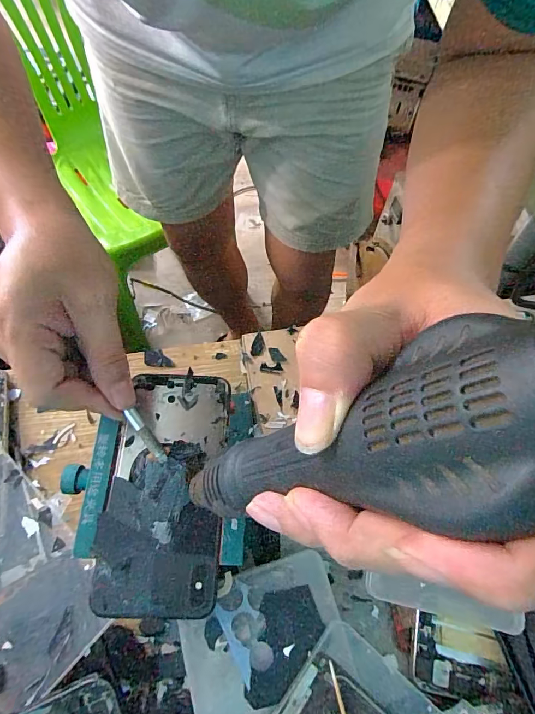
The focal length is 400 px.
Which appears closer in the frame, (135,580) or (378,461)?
(378,461)

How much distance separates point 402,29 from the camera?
43.1cm

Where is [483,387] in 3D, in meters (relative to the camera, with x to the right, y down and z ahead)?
(0.045, 0.006, 0.082)

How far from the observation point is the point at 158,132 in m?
0.502

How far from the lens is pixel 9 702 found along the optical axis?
0.243 meters

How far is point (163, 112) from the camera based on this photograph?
48.4 centimetres

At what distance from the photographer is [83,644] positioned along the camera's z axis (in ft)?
0.861

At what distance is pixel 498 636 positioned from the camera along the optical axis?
0.271 m

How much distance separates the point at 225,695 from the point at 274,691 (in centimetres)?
3.0

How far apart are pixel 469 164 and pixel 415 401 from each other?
20.4 cm

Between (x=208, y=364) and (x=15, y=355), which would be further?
(x=208, y=364)

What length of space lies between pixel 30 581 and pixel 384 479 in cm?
29.1

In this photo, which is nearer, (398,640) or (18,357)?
(18,357)

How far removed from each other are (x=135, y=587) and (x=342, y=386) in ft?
0.693

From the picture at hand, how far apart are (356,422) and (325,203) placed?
499mm

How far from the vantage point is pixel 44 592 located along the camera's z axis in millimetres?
274

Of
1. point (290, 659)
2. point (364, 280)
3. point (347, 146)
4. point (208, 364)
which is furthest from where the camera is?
point (364, 280)

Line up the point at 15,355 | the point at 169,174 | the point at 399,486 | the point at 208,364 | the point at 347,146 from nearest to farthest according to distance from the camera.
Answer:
the point at 399,486
the point at 15,355
the point at 208,364
the point at 347,146
the point at 169,174

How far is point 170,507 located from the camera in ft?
0.856

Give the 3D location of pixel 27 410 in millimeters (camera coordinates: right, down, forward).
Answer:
(-213, 47, 352)

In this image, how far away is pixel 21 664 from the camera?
0.833 feet

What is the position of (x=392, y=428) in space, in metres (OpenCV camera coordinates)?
(0.031, 0.018, 0.100)

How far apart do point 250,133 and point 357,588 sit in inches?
19.17
